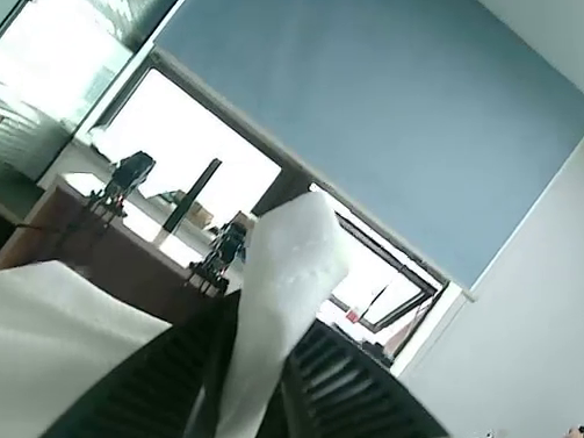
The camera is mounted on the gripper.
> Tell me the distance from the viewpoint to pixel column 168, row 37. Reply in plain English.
2.1 meters from the camera.
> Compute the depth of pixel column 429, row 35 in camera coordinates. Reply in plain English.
Looks like 2.1 meters.
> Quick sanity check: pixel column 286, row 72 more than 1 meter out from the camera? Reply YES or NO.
YES
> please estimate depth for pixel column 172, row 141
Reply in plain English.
Close to 2.3 meters.
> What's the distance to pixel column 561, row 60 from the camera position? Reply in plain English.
Its depth is about 2.1 meters.
